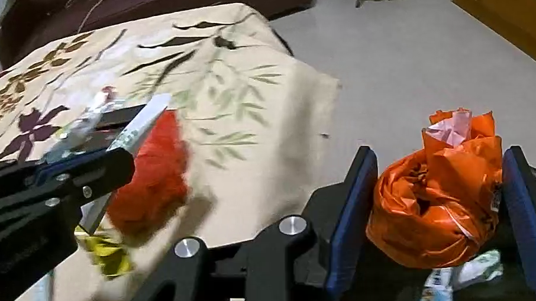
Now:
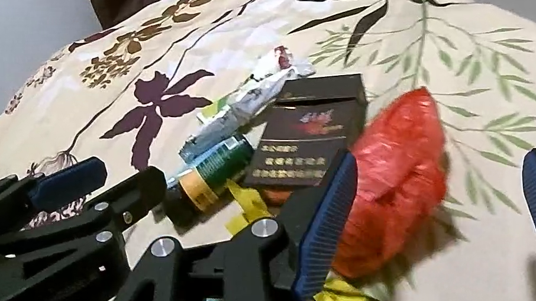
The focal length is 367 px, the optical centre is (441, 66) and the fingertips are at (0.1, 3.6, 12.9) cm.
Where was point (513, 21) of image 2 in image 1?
[277, 59]
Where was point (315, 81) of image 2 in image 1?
[118, 111]
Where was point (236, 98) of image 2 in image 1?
[74, 125]
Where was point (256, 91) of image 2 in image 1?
[86, 120]
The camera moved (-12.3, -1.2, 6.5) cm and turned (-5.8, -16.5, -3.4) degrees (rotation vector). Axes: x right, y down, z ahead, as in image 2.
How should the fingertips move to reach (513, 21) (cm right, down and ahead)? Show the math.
In image 1: (277, 59)
Lens distortion: too large to triangulate
Estimated depth ≈ 30.7 cm
Right of the camera ≈ 6.2 cm
Down from the camera ≈ -3.9 cm
From the fingertips = (right, down, depth) - fingertips = (6.2, -3.9, 30.7) - (0.1, 3.6, 12.9) = (6.1, -7.5, 17.8) cm
Would the fingertips close on that exact spot? no
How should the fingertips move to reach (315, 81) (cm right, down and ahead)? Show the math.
In image 1: (118, 111)
Lens distortion: too large to triangulate
Estimated depth ≈ 22.8 cm
Right of the camera ≈ -8.1 cm
Down from the camera ≈ 1.0 cm
From the fingertips = (right, down, depth) - fingertips = (-8.1, 1.0, 22.8) - (0.1, 3.6, 12.9) = (-8.2, -2.6, 9.9) cm
Would the fingertips close on that exact spot? no
